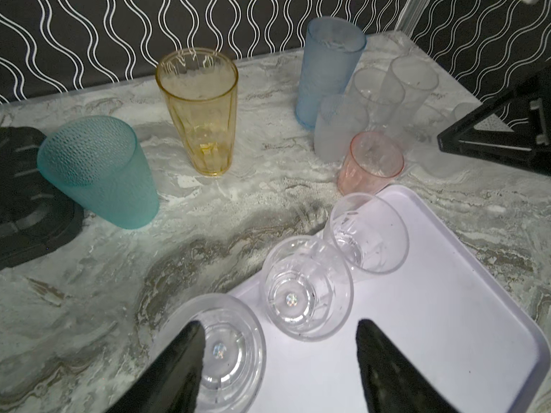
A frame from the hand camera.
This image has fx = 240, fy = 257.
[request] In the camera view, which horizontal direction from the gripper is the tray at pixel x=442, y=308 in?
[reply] Right.
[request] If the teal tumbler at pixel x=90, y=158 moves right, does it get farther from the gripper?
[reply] No.
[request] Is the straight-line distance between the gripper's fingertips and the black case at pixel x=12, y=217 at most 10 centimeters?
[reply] No.
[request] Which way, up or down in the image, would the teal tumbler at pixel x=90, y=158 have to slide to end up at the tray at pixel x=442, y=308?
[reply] Down.
